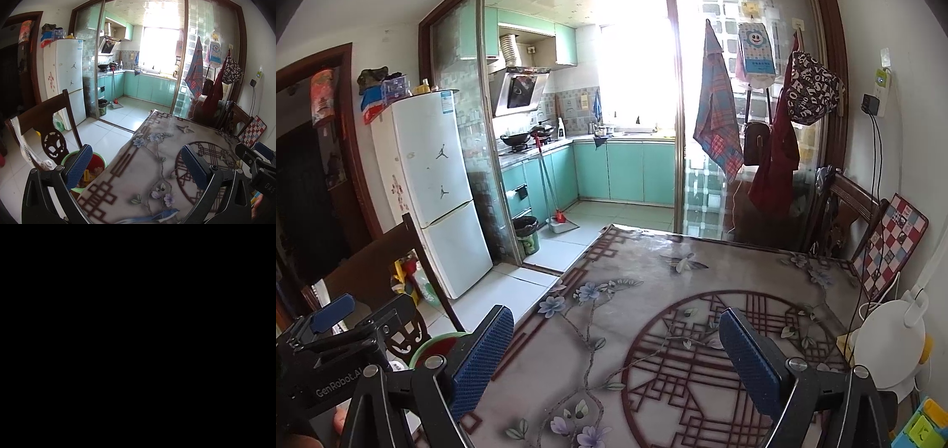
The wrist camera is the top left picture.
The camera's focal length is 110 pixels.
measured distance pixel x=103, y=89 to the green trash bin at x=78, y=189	2.08 metres
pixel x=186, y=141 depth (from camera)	0.54 metres
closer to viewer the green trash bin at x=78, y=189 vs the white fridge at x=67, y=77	the green trash bin
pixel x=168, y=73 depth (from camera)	2.81 metres
